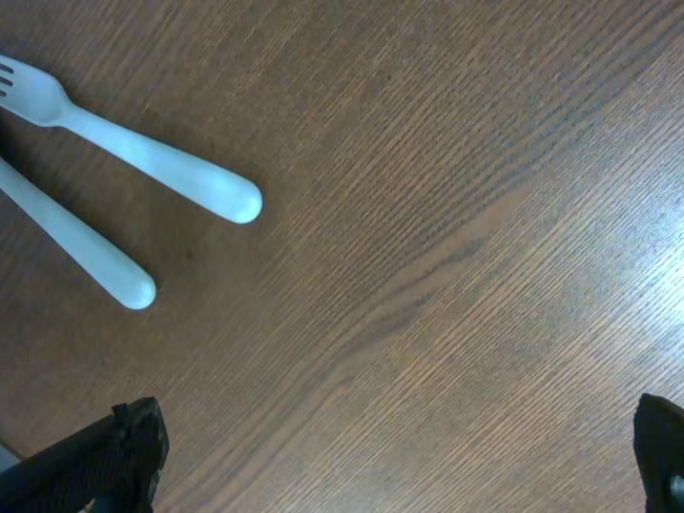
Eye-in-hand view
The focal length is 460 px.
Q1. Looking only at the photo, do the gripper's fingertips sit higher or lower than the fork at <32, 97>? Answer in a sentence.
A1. In the photo, the gripper's fingertips appear lower than the fork at <32, 97>.

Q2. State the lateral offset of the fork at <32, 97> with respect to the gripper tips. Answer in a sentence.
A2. The TCP must translate sideways to align with the fork at <32, 97>, by 17.5 cm left.

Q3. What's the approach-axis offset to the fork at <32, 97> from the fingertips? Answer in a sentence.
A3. Along where the gripper points, the separation between its tips and the fork at <32, 97> is 16.2 cm.

